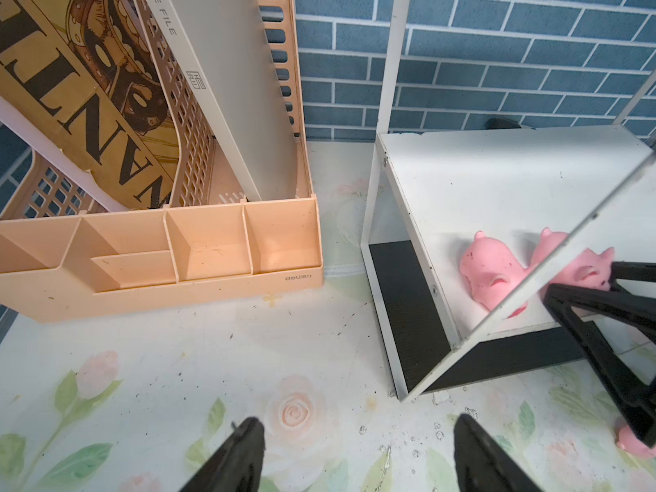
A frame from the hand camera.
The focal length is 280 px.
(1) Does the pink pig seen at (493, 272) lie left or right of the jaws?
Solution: Looks like right.
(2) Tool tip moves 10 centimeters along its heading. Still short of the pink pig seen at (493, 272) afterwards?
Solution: No
